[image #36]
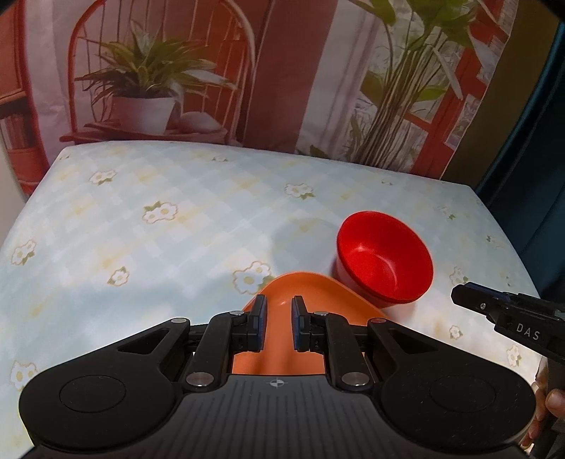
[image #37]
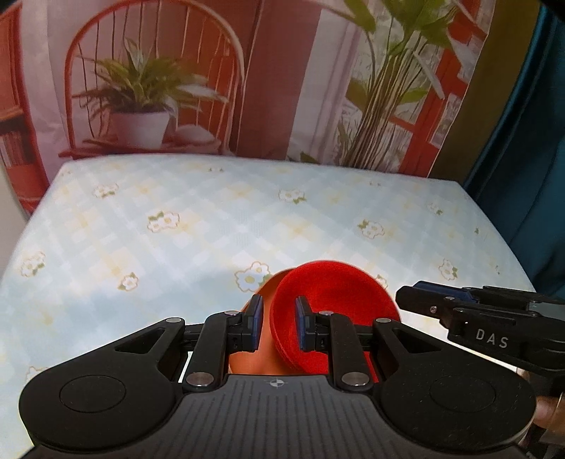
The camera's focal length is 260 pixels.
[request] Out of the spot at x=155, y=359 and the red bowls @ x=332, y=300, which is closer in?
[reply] The nearer one is the spot at x=155, y=359.
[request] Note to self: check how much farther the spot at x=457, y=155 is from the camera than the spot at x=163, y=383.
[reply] About 51.8 centimeters further away.
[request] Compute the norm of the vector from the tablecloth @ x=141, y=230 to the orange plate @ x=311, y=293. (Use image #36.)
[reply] 20.2 centimeters
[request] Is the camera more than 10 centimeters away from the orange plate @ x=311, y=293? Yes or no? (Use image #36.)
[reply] Yes
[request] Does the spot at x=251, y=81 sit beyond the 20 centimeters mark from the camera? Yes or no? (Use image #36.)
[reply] Yes
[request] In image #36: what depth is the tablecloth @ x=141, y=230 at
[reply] I'd estimate 27.5 centimeters.
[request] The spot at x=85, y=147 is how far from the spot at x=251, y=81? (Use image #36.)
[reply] Just about 33.2 centimeters.
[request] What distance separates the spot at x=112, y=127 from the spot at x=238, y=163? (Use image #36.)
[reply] I get 31.6 centimeters.
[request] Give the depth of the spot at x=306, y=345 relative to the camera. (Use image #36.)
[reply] Roughly 9.8 centimeters.
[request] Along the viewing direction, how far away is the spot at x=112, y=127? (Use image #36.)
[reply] Depth: 43.8 centimeters.
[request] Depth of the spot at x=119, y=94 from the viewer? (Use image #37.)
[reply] Somewhere near 38.9 centimeters.
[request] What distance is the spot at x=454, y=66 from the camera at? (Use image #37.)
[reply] That's 37.4 centimeters.
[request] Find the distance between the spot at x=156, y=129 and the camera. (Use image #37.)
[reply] 46.0 centimeters.
